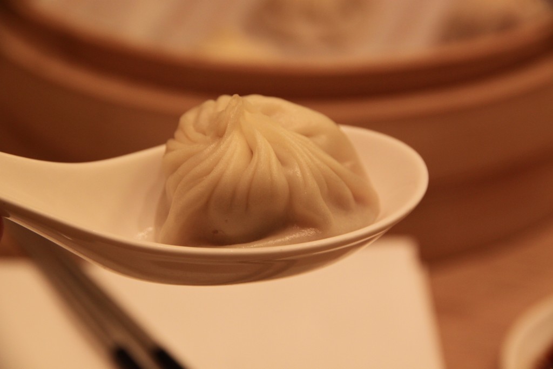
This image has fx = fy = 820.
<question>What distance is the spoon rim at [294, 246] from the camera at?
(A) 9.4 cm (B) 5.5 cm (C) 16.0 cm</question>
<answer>(C)</answer>
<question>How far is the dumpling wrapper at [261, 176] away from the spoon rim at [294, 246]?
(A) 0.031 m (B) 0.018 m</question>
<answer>(B)</answer>
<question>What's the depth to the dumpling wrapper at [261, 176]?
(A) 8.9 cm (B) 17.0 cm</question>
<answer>(B)</answer>
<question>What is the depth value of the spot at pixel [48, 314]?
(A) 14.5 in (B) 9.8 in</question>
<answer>(B)</answer>
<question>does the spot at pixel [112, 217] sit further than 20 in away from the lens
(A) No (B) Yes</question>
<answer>(A)</answer>
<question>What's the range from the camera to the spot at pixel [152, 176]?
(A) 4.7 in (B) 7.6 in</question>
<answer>(B)</answer>
